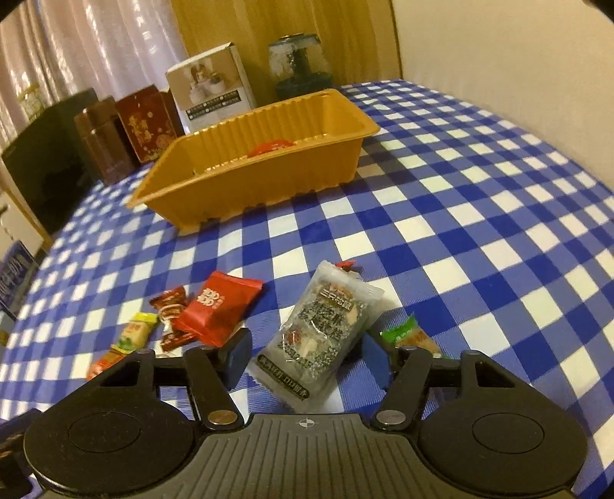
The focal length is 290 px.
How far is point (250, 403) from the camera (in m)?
0.157
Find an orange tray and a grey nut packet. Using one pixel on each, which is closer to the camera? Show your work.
Orange tray: at (245, 192), depth: about 28.6 cm
Grey nut packet: at (325, 330), depth: about 15.2 cm
Depths: 15.2 < 28.6
Closer to the camera: grey nut packet
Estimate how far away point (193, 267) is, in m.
0.263
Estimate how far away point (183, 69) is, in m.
0.399
